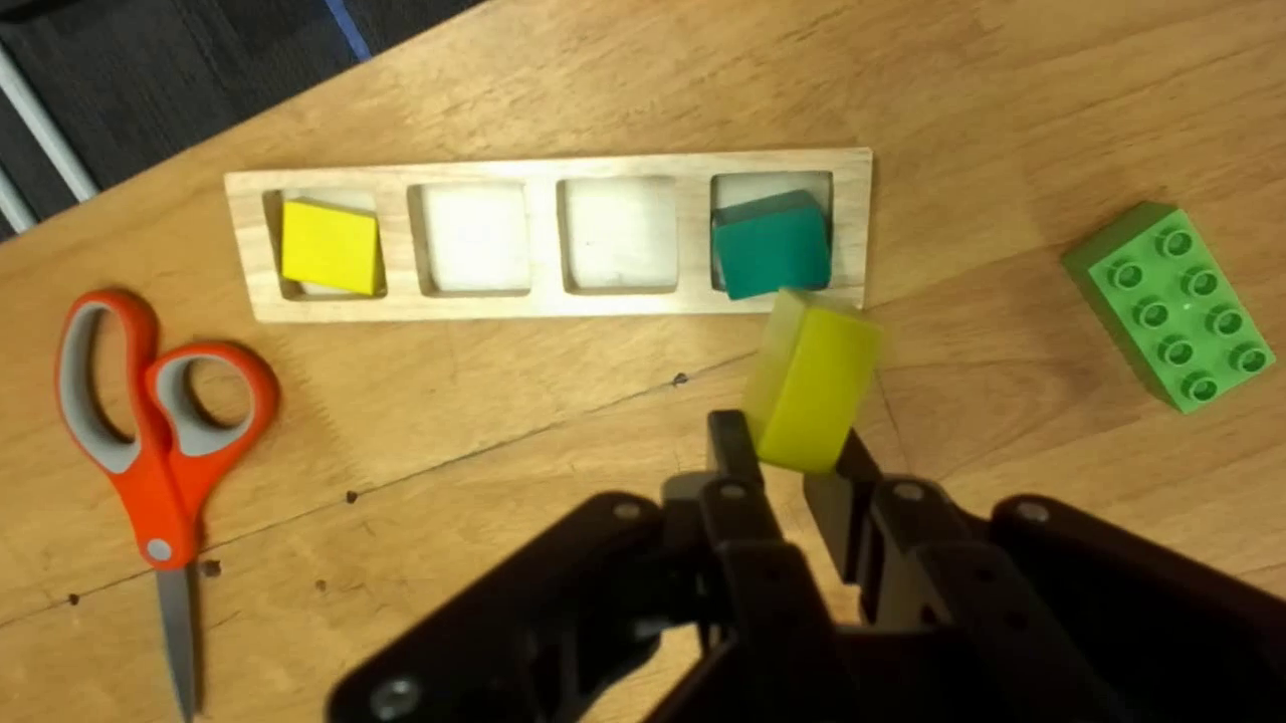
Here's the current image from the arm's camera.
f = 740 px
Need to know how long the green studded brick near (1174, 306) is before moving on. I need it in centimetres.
7 centimeters
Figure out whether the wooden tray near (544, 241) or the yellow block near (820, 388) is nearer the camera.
the yellow block
